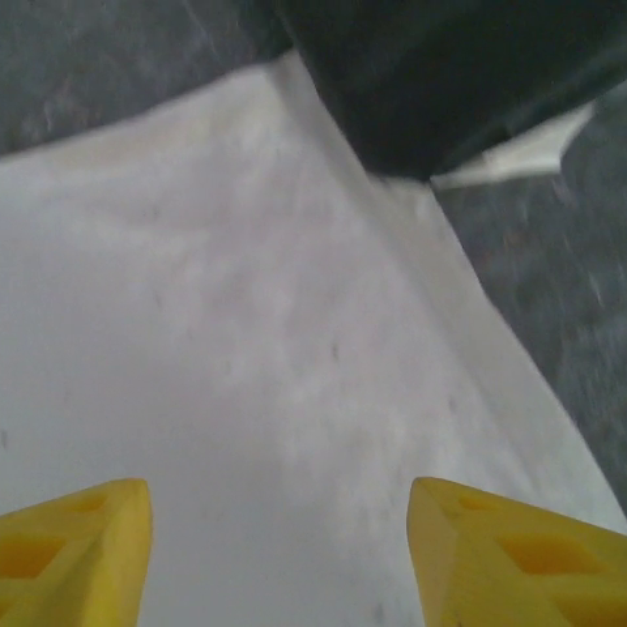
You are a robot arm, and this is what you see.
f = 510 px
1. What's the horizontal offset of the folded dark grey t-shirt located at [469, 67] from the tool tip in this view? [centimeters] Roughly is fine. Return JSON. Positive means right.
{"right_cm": 6}
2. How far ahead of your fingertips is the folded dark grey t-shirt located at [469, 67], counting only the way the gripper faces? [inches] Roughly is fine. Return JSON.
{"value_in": 4}
